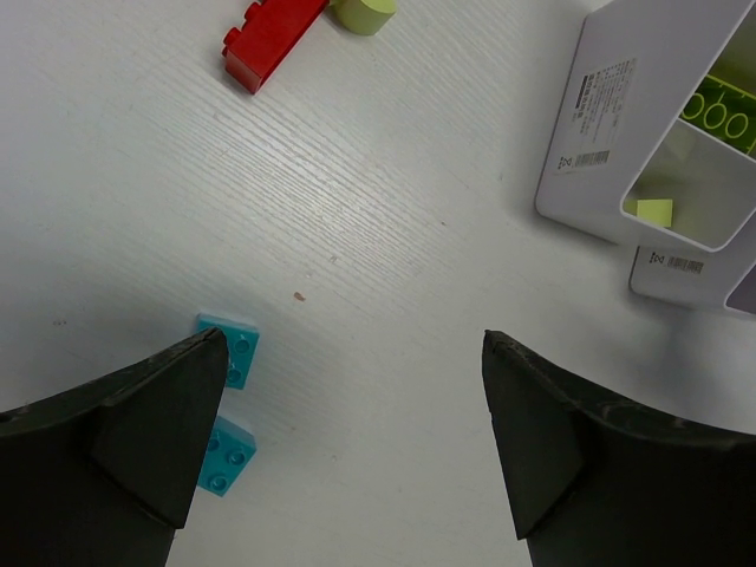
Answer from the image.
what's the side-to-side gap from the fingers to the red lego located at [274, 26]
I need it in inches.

left 1.6 in

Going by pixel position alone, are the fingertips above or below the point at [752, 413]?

above

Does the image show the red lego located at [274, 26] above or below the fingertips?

above

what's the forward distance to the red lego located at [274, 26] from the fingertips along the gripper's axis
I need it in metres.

0.150 m

